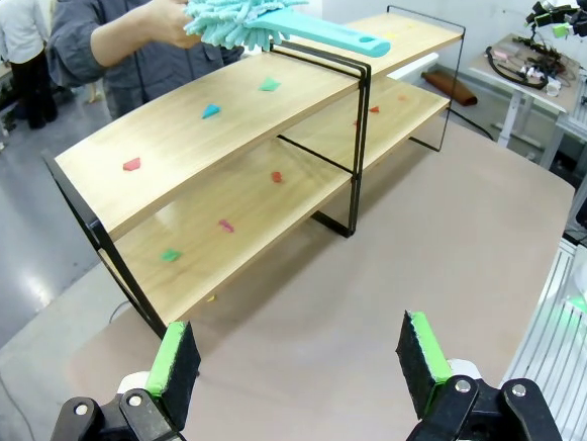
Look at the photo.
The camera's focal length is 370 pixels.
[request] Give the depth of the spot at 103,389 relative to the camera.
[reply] About 52.4 centimeters
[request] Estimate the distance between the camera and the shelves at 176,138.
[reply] About 40.6 centimeters
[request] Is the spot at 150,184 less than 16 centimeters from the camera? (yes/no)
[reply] No
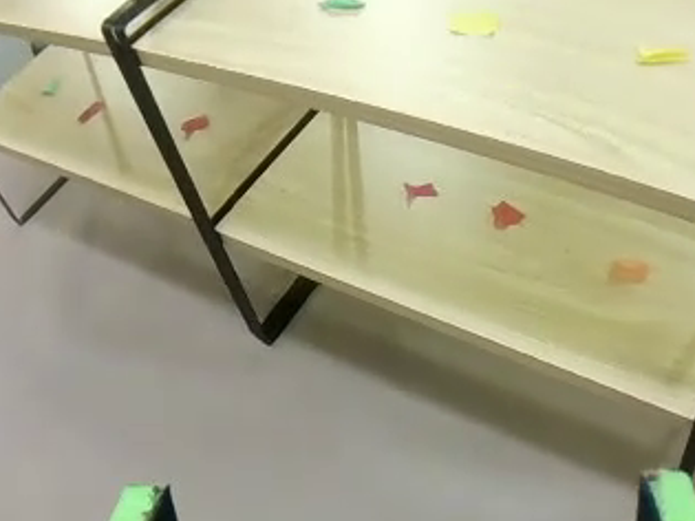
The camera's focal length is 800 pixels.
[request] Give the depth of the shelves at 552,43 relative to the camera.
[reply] About 42.5 centimeters
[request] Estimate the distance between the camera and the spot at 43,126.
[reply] About 79.2 centimeters
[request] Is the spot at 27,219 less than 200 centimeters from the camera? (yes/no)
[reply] Yes
